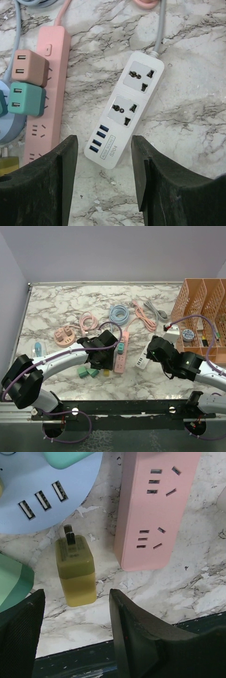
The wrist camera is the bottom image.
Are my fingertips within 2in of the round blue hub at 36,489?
nope

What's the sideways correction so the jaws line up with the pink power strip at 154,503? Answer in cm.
Approximately 5.5cm to the right.

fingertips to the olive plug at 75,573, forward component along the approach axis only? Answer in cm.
The olive plug at 75,573: 1.3cm.

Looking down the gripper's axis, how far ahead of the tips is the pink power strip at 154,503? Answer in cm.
It's 4.4cm.

